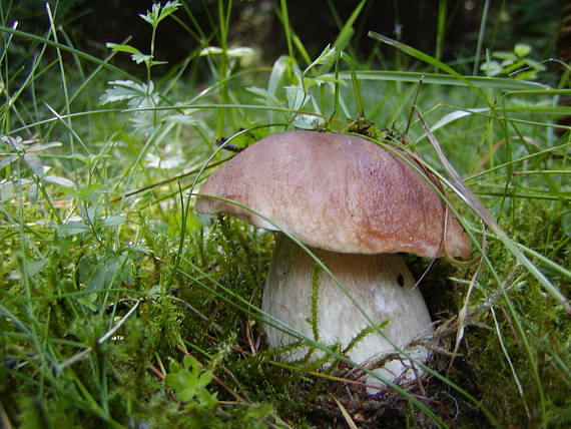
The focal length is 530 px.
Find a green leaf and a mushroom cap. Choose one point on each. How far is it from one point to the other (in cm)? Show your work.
Green leaf: pixel (123, 48), depth ≈ 24.2 cm
Mushroom cap: pixel (336, 195), depth ≈ 21.2 cm
Offset across the image ≈ 11.7 cm
Depth offset = 24.2 − 21.2 = 3.0 cm
Distance = √(offset across the image² + depth offset²) = √(11.7² + 3.0²) = 12.1 cm
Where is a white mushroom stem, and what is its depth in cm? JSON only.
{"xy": [339, 310], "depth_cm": 24.2}
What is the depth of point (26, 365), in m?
0.181
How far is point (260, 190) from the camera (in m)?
0.216
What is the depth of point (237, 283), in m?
0.272
